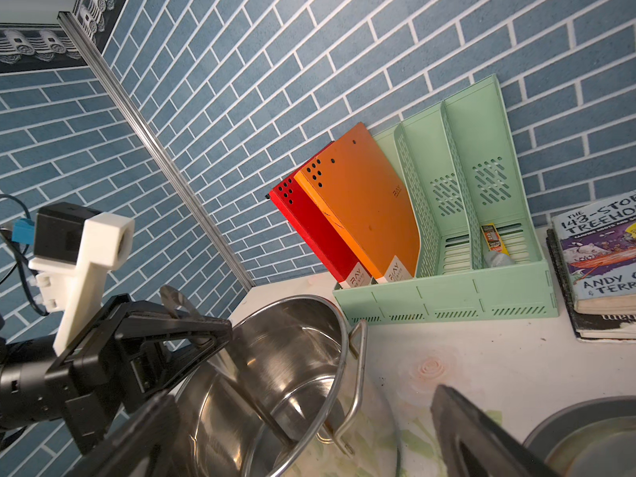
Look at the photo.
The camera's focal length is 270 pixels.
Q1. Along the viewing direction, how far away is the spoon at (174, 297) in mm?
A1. 212 millimeters

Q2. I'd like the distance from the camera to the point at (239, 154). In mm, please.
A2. 786 millimeters

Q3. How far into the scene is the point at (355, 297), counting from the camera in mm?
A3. 529 millimeters

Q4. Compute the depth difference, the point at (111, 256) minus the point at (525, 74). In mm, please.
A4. -302 millimeters

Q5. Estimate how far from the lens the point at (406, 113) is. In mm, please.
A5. 579 millimeters

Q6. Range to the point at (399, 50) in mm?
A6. 526 millimeters

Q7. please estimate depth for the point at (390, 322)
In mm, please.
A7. 521 millimeters

